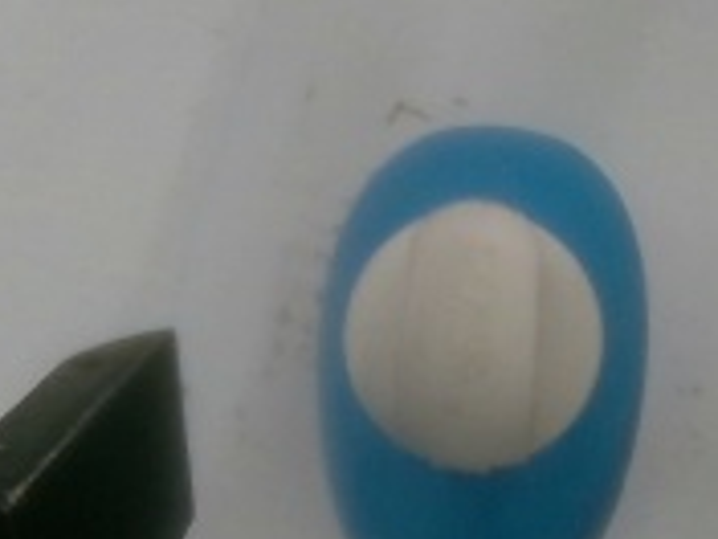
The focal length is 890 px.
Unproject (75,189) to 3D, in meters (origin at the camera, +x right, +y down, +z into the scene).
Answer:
(-0.099, -0.027, 0.325)

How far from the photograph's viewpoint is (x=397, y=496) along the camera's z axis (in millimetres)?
128

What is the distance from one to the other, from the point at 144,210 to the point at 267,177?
45 millimetres

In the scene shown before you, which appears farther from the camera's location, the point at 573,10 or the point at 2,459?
the point at 573,10

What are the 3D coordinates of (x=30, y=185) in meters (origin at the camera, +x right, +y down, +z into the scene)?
(-0.116, -0.029, 0.328)

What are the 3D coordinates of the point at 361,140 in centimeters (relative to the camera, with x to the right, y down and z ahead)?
(0.1, -4.3, 31.0)

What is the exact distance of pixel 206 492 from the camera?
30.7cm

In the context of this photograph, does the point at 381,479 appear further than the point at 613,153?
No

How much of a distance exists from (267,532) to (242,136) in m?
0.137

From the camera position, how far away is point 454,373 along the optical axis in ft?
0.348

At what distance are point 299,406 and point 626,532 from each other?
0.118 m

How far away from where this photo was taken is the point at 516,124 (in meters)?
0.301

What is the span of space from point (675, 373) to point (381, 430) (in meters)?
0.197

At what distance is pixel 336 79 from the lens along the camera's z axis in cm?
31.2

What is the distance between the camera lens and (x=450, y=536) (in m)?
0.131

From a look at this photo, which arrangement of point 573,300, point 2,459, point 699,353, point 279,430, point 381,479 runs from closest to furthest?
point 2,459
point 573,300
point 381,479
point 699,353
point 279,430

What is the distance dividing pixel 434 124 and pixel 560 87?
0.144 ft

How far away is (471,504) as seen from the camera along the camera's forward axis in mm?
124

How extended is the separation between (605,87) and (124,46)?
168mm

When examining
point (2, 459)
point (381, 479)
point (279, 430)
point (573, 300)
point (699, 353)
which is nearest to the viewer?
point (2, 459)

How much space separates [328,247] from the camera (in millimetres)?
308

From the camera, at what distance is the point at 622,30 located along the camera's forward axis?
29.8 cm

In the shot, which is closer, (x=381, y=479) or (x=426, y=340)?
(x=426, y=340)
